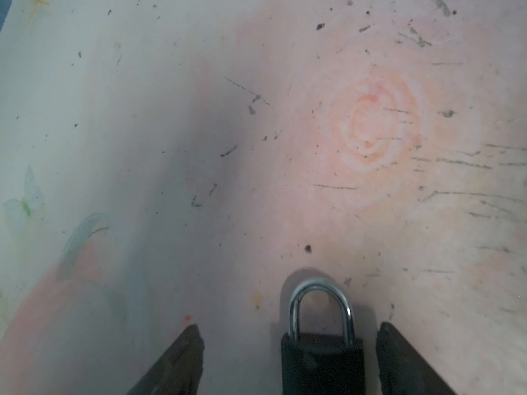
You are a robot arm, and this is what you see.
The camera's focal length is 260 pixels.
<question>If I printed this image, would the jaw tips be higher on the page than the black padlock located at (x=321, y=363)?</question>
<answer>yes</answer>
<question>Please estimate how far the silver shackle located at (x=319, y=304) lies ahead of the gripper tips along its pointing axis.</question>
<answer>roughly 1.5 cm</answer>
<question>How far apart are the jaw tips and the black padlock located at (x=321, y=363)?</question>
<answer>roughly 1.6 cm</answer>
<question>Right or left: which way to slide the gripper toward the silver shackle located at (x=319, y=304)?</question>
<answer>right</answer>
